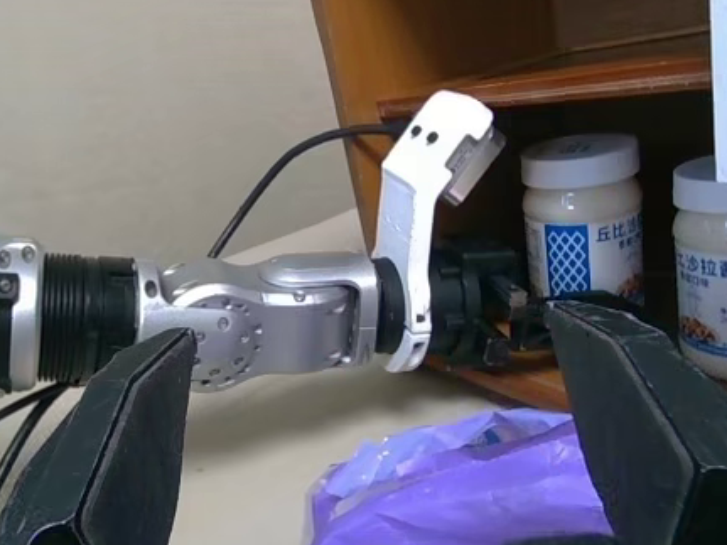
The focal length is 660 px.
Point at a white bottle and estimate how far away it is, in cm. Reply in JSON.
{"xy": [582, 201], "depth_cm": 29.1}
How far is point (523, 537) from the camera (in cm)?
18.7
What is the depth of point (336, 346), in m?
0.307
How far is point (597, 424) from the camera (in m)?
0.091
